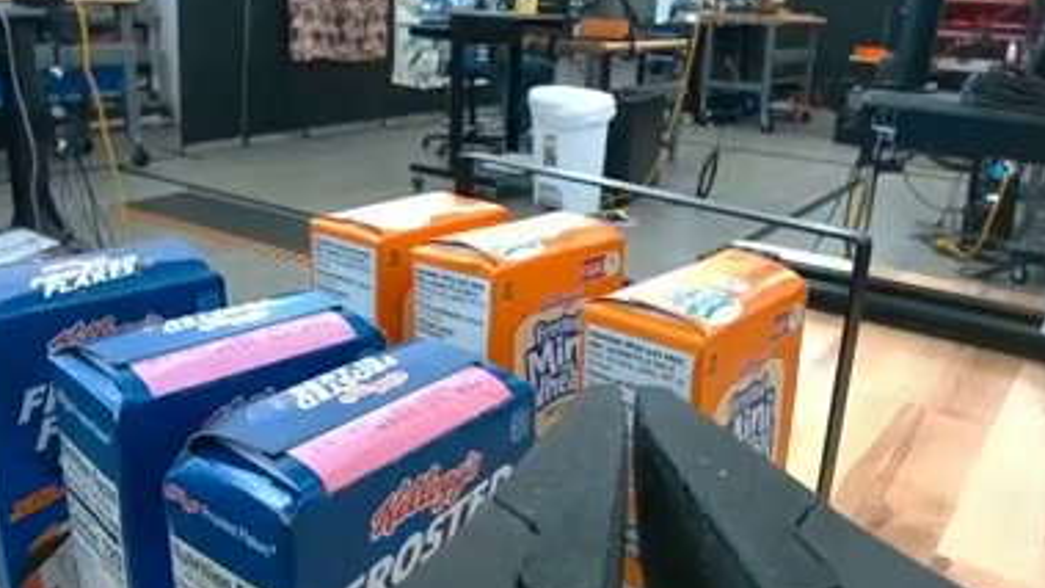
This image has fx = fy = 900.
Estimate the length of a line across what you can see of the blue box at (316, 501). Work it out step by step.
Physical span ≈ 8.5 cm
Endpoints: (171, 563), (534, 409)
Span in pixels = √((534 - 171)² + (563 - 409)²) = 394 px
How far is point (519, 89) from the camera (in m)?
4.944
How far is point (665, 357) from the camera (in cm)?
25.3
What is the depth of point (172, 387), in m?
0.200
